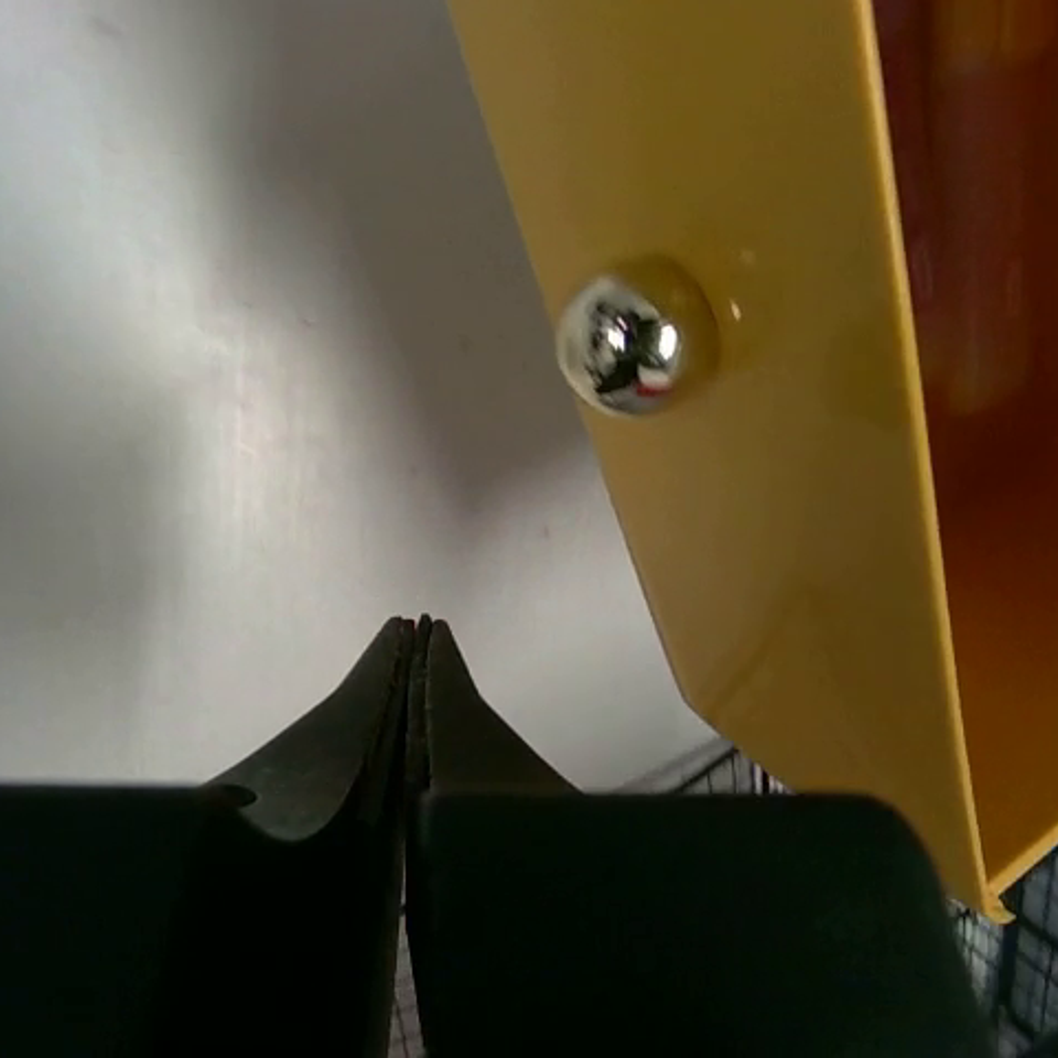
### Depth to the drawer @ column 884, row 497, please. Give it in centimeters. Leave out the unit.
11.2

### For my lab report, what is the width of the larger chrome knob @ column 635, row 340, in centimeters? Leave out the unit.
2.2

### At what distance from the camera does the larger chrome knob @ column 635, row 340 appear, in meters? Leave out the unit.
0.122

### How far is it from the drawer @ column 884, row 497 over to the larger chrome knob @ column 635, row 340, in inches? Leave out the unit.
1.5

